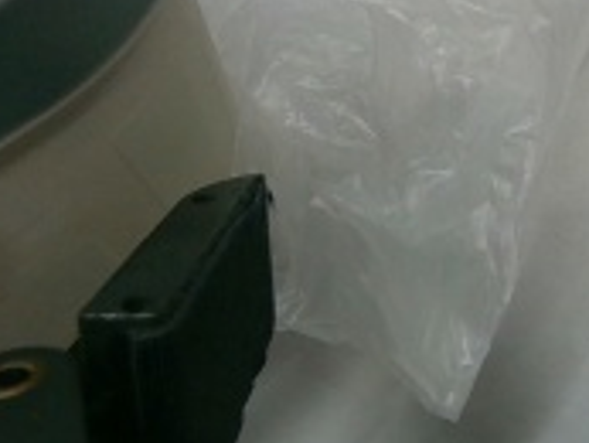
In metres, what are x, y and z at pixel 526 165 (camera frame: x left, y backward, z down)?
(-0.051, -0.157, -0.012)

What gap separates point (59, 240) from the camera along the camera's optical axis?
113 mm

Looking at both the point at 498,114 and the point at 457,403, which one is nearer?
the point at 457,403

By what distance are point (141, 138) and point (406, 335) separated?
6.3 cm

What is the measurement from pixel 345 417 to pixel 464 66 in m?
0.085

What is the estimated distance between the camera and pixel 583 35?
0.552 feet

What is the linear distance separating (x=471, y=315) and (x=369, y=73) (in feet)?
0.212

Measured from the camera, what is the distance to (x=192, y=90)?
121mm

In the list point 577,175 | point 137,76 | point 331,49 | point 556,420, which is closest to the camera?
point 137,76

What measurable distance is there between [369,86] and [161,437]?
0.116 m

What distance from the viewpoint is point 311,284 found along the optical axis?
0.145 meters

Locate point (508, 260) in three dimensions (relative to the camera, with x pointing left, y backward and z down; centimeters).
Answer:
(-4.4, -14.7, 0.8)

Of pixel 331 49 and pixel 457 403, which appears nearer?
pixel 457 403

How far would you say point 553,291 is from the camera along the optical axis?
14.3cm

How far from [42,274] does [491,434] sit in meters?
0.080

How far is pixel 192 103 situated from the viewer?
122mm

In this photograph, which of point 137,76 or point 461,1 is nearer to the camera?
point 137,76

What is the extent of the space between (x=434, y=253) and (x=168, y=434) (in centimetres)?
8.1

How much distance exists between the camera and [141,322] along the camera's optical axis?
70 mm

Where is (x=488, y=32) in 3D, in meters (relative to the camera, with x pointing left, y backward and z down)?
(-0.047, -0.174, -0.046)

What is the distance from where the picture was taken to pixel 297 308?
0.474 ft

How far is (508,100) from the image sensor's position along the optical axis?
16.5 cm

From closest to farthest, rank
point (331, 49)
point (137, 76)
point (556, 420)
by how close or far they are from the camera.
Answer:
point (137, 76) < point (556, 420) < point (331, 49)
